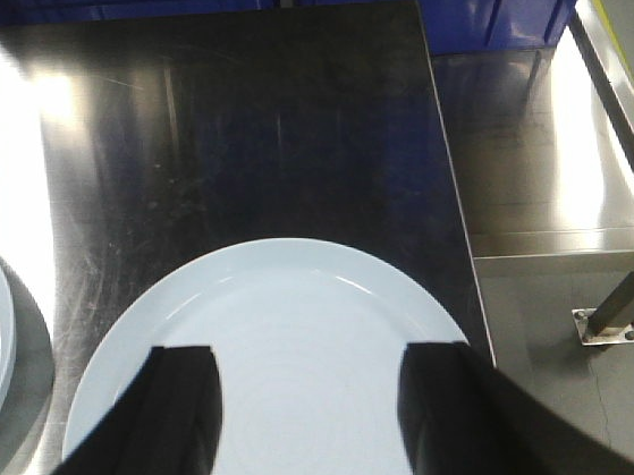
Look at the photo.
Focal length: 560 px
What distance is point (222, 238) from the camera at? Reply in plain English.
Approximately 12.6 inches.
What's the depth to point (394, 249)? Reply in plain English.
Somewhere near 12.2 inches.
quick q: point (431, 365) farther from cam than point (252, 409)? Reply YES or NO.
NO.
